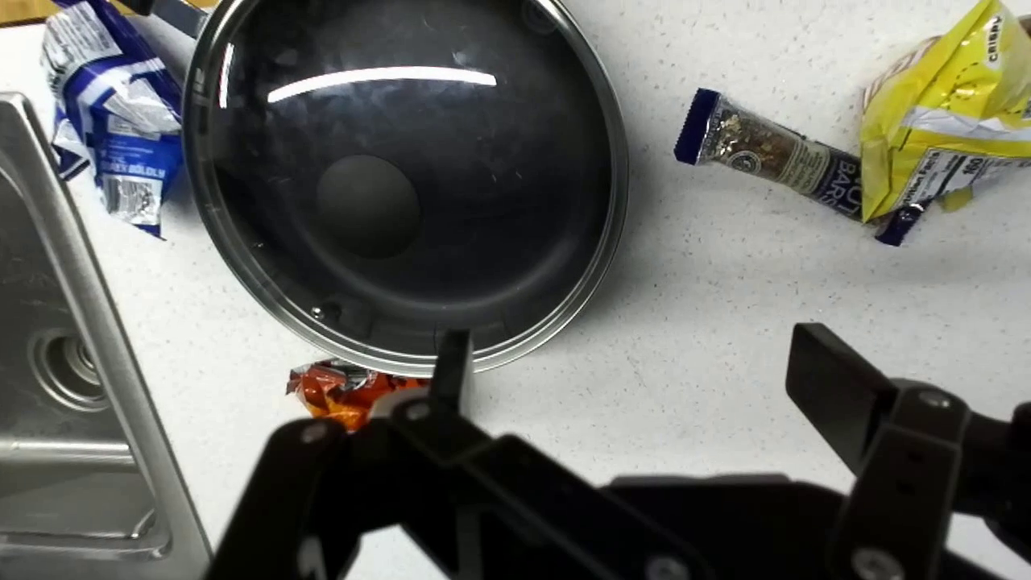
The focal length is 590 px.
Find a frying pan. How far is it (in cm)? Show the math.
Position in the image: (406, 138)
Endpoints: (193, 188), (627, 188)
Apparent span = 627 - 193 = 434 px
True span ≈ 27.6 cm
Distance = focal length · true span / apparent span = 590 · 27.6 / 434 = 37.5 cm
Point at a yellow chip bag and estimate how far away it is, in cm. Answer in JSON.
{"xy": [946, 115], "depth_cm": 29.0}
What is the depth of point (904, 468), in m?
0.085
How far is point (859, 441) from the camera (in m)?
0.125
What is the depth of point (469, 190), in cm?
40.9
